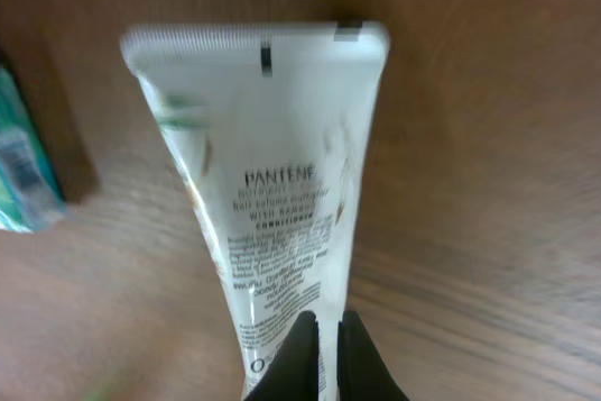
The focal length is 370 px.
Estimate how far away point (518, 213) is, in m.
0.129
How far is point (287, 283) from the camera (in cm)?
12.3
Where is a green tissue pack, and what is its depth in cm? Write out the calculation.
Location: (16, 203)
Opposite edges: (16, 87), (16, 230)
Size in the image = 230 - 87 = 143 px
Physical size ~ 6.9 cm
Distance from the camera = focal length * physical size / size in the image = 370 * 6.9 / 143 = 17.9 cm
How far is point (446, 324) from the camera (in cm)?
15.9
